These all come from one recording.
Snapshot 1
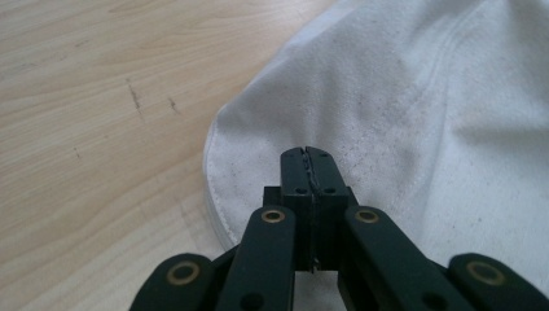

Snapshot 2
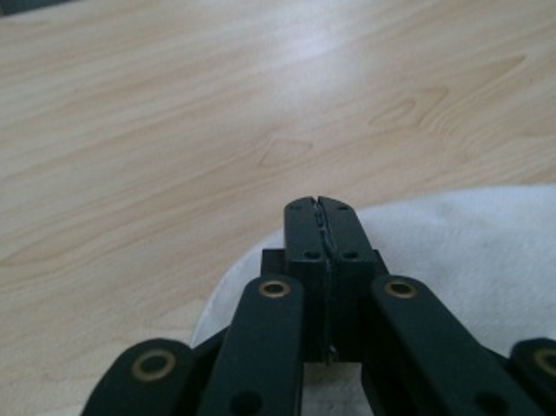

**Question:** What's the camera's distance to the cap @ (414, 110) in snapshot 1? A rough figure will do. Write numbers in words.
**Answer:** Seventeen centimetres

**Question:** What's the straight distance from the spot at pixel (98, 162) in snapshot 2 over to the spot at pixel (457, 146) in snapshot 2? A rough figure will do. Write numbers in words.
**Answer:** Nineteen centimetres

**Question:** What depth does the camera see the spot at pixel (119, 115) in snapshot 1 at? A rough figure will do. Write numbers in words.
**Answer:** Eighteen centimetres

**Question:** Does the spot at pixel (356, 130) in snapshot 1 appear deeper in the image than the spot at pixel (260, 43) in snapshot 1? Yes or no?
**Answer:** No

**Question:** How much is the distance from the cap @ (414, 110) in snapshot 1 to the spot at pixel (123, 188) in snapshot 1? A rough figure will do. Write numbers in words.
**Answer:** Eighteen centimetres

